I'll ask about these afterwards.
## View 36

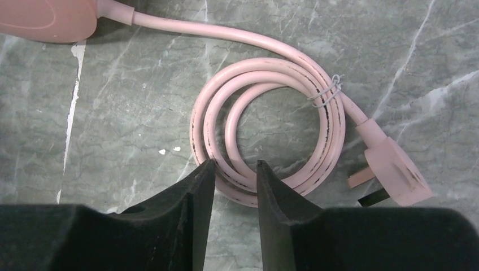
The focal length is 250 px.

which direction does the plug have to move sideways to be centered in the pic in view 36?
left
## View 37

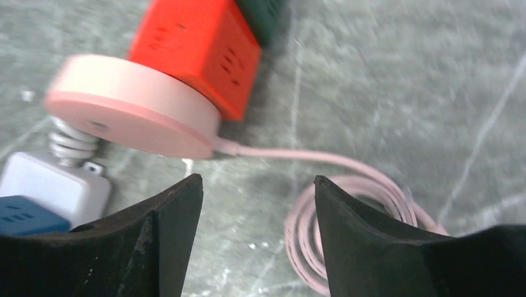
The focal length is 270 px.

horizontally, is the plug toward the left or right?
left
